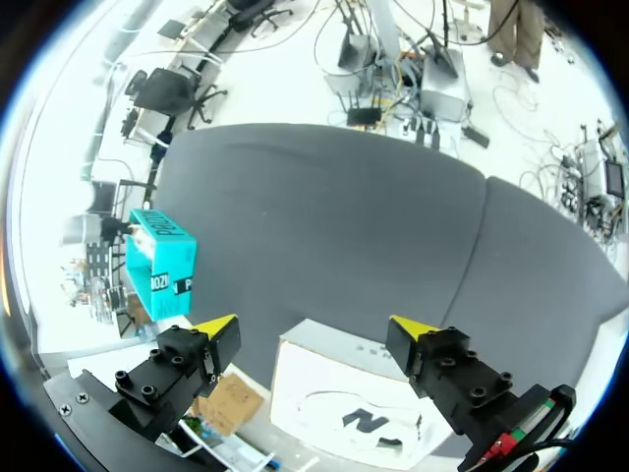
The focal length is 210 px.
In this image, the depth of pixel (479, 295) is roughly 28.2 centimetres.
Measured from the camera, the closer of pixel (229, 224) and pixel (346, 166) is pixel (346, 166).
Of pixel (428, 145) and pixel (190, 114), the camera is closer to pixel (428, 145).
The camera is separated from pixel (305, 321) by 41.5 centimetres.
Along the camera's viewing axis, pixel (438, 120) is 81.3 centimetres out.
